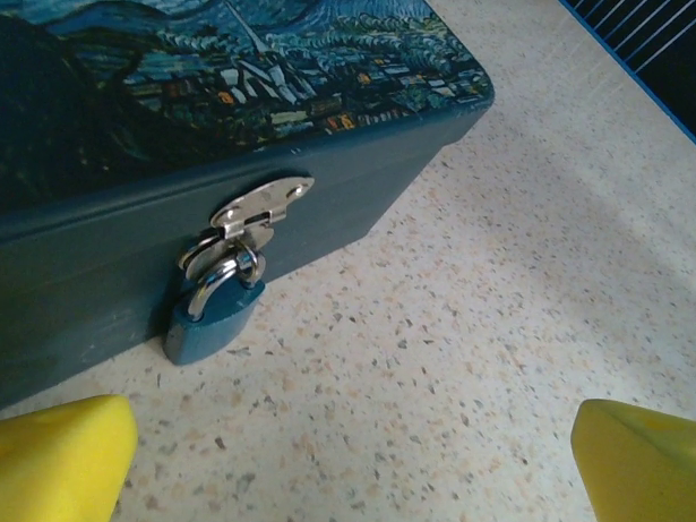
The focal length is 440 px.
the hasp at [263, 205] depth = 83 mm
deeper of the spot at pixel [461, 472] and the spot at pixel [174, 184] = the spot at pixel [461, 472]
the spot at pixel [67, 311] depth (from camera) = 80 mm
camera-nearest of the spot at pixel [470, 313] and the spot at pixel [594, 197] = the spot at pixel [470, 313]
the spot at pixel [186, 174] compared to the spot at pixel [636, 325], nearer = the spot at pixel [186, 174]
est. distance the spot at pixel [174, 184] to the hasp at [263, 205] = 22 mm
